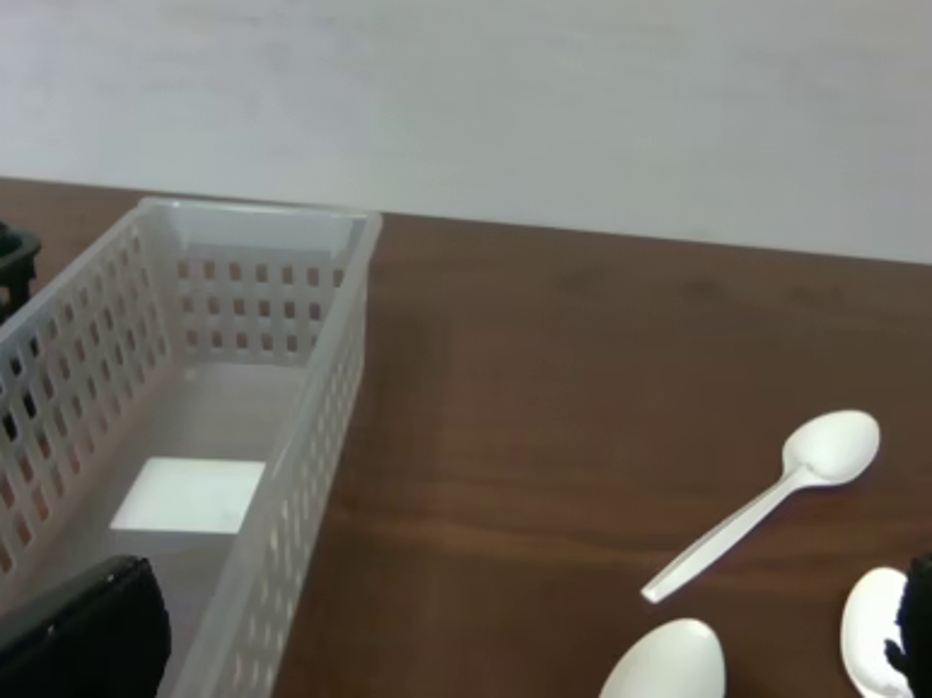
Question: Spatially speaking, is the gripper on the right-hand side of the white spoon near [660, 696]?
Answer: no

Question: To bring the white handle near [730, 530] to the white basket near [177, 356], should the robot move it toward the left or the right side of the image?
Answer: left

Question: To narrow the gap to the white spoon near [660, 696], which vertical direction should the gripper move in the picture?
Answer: down

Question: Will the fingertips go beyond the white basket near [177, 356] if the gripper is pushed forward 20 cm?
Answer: no

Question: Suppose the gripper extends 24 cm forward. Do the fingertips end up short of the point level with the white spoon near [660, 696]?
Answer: no

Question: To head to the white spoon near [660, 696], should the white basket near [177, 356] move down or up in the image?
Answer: down

